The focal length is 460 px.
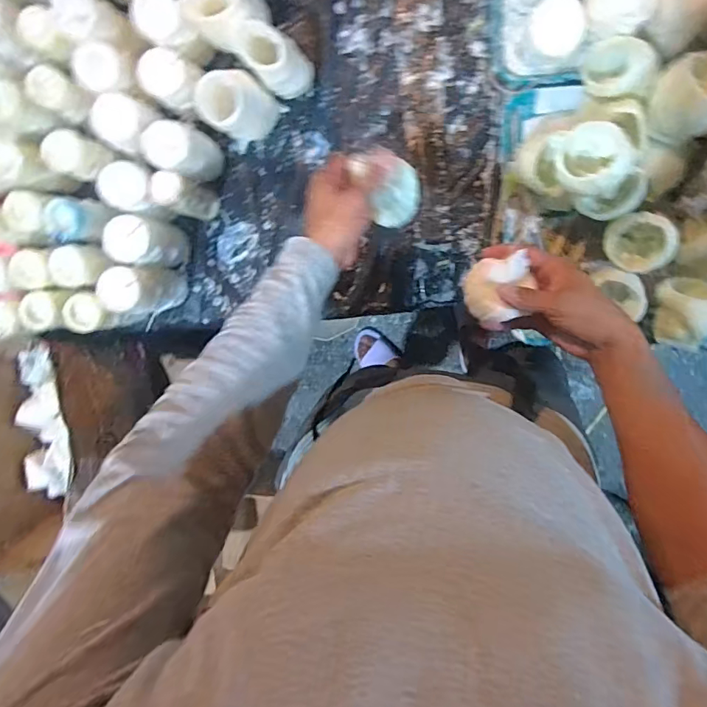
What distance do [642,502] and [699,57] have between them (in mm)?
457

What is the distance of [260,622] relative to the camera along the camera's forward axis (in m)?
0.23

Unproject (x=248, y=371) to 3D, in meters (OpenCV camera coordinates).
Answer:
(-0.086, 0.012, 0.412)

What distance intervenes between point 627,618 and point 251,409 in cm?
29.8

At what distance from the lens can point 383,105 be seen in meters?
0.62

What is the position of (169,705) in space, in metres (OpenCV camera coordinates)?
(-0.067, 0.130, 0.203)

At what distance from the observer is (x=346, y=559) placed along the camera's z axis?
26.2cm

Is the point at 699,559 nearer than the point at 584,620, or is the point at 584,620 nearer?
the point at 584,620

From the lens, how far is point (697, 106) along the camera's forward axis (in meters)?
0.42

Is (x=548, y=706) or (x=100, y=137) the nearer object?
(x=548, y=706)

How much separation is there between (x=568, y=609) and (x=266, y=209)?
24.08 inches

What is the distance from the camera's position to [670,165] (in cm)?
48.6

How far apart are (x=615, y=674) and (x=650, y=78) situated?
1.840 feet

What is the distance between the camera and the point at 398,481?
296 mm

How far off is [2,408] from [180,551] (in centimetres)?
82.0

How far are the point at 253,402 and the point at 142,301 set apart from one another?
0.31m

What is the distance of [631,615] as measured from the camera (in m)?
0.22

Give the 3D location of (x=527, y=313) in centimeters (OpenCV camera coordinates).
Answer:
(17.4, -4.2, 43.9)

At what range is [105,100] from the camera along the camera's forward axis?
0.58 m

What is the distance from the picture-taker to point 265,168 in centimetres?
66.8

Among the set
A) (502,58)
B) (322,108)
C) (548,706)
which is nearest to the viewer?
(548,706)

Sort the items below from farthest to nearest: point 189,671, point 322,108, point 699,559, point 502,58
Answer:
point 322,108 > point 502,58 > point 699,559 > point 189,671
